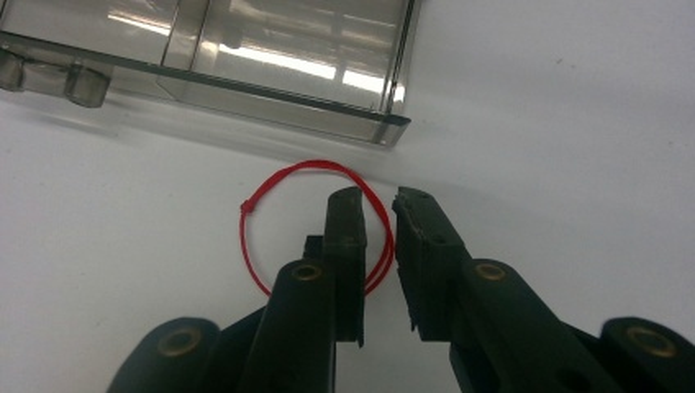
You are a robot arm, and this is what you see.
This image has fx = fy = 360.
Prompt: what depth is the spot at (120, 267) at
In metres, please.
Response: Around 0.120 m.

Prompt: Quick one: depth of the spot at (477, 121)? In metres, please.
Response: It's 0.132 m away.

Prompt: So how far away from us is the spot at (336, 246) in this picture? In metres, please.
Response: About 0.074 m from the camera.

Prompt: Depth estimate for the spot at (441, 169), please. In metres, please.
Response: 0.129 m, roughly.

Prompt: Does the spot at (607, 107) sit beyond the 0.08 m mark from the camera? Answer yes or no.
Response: yes

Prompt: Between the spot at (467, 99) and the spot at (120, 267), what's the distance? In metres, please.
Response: I get 0.137 m.

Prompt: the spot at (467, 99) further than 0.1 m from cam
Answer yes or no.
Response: yes

